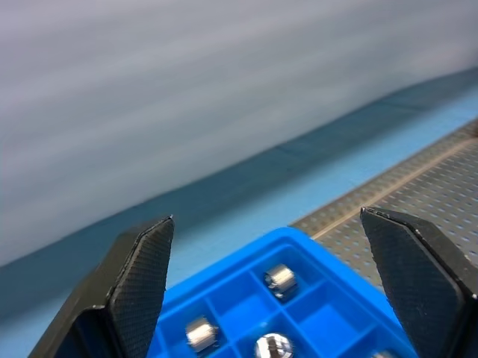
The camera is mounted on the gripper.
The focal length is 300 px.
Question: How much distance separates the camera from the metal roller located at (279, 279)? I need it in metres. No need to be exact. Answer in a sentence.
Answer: From where the picture was taken, the metal roller located at (279, 279) is about 0.29 m away.

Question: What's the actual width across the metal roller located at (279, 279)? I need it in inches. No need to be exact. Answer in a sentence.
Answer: The metal roller located at (279, 279) has a width of 1 in.

